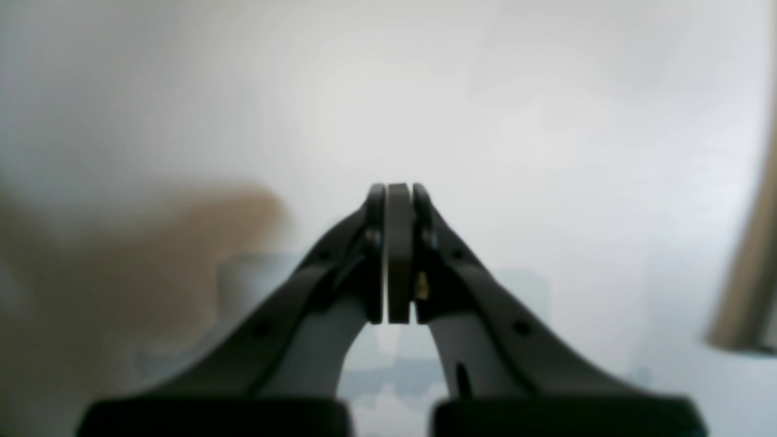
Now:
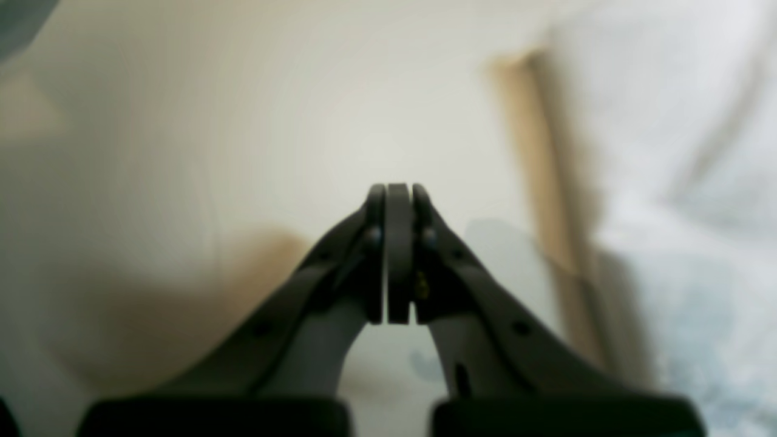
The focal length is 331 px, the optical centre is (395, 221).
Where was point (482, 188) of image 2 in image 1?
[688, 119]
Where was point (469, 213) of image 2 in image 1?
[662, 143]
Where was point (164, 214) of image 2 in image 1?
[228, 22]
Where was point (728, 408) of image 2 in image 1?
out of view
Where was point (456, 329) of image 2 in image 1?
on the gripper
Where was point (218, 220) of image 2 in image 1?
[315, 55]
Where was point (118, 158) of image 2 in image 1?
out of view
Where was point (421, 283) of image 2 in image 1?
on the gripper
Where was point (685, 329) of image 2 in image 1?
out of view
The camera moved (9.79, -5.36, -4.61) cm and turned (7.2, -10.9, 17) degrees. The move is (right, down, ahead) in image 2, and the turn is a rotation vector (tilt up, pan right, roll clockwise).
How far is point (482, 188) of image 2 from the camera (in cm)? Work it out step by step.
Match in image 1: (688, 119)
Lens distortion: small
Corrected for the turn = (688, 119) rotated by (-7.2, 10.9, -17) degrees = (755, 45)
Shift in x = 755 − 482 = 273 px
Pixels from centre = 755 − 395 = 360 px
Depth = (focal length × move right − pixels from centre × move ahead) ÷ shift = (331 × 9.79 − 360 × (-4.61)) ÷ 273 = (3240.49 − (-1659.6)) ÷ 273 = 4900.09 ÷ 273 = 17.9 cm
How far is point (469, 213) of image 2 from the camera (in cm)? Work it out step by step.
Match in image 1: (662, 143)
Lens distortion: small
Corrected for the turn = (662, 143) rotated by (-7.2, 10.9, -17) degrees = (734, 80)
Shift in x = 734 − 469 = 265 px
Pixels from centre = 734 − 395 = 339 px
Depth = (focal length × move right − pixels from centre × move ahead) ÷ shift = (331 × 9.79 − 339 × (-4.61)) ÷ 265 = (3240.49 − (-1562.79)) ÷ 265 = 4803.28 ÷ 265 = 18.1 cm
